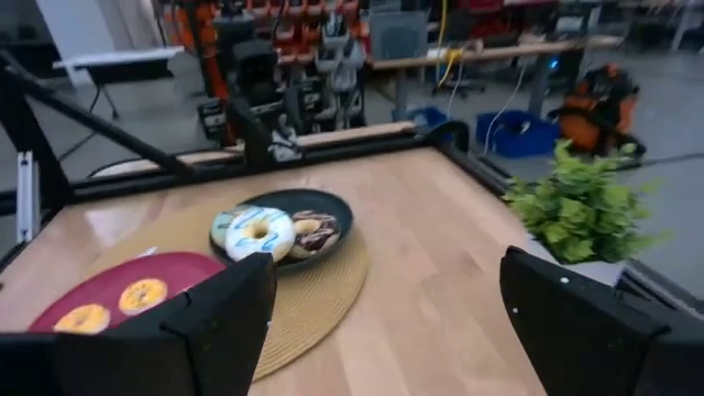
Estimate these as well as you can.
> Estimate the extra distance from the camera to the point at column 156, row 31 compared with the point at column 312, row 371. Use inches. Tell me briefly.
It's 154.8 inches farther away.
> I need to know which is nearer the camera, the point at column 426, row 139 or the point at column 550, row 135. Tell me briefly.
It looks like the point at column 426, row 139 is nearer.
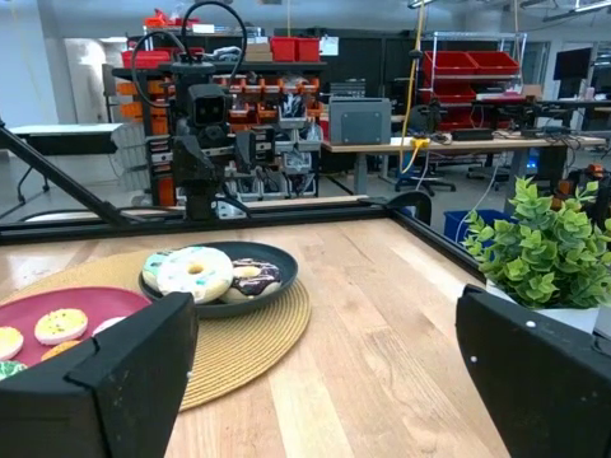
> I need to know which is nearer the camera, the point at column 97, row 266 or the point at column 600, row 27. Tell me briefly.
It looks like the point at column 97, row 266 is nearer.
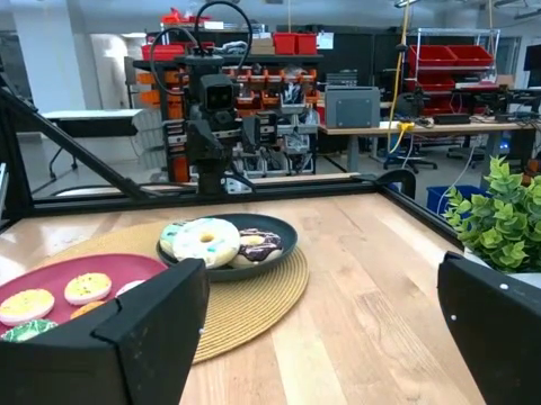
> I need to know which is nearer the camera, the point at column 43, row 33 or the point at column 406, row 114. Tell me briefly.
It looks like the point at column 406, row 114 is nearer.
